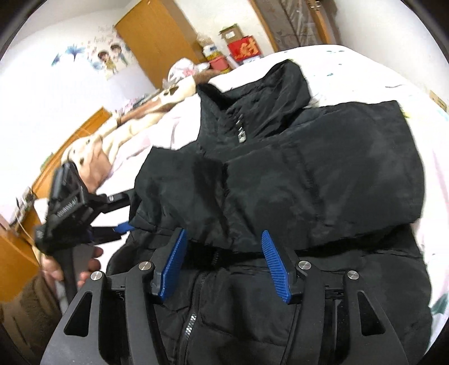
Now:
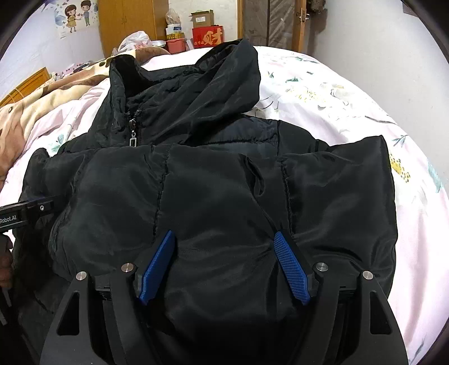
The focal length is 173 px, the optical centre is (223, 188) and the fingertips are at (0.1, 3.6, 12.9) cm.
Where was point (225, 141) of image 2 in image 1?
[301, 122]
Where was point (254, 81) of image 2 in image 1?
[305, 85]
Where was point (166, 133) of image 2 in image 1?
[265, 125]
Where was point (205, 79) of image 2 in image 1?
[277, 90]
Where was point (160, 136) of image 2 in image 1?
[262, 128]
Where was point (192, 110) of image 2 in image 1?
[277, 109]
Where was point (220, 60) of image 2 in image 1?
[281, 76]
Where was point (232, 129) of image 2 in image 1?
[302, 116]
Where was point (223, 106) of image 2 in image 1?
[294, 104]
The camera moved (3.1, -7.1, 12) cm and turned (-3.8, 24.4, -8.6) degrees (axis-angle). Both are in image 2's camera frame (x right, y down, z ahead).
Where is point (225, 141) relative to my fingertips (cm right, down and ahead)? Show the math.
Same point in image 1: (301, 122)
Lens distortion: too large to triangulate
Estimated depth ~ 17.2 cm
Right of the camera = (x - centre x) * depth / focal length = (225 - 223) * 17.2 / 173 = 0.2 cm
Down from the camera = (y - centre y) * depth / focal length = (141 - 188) * 17.2 / 173 = -4.7 cm
From the fingertips = (right, down, depth) - fingertips = (0.2, -4.7, 17.2) - (0.1, 3.6, 12.9) = (0.1, -8.3, 4.3) cm
Between the fingers? no
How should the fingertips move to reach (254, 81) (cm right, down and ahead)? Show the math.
Same point in image 1: (305, 85)
Lens distortion: too large to triangulate
Estimated depth ~ 17.7 cm
Right of the camera ~ 3.8 cm
Down from the camera ~ -12.9 cm
From the fingertips = (right, down, depth) - fingertips = (3.8, -12.9, 17.7) - (0.1, 3.6, 12.9) = (3.7, -16.5, 4.8) cm
Between the fingers? no
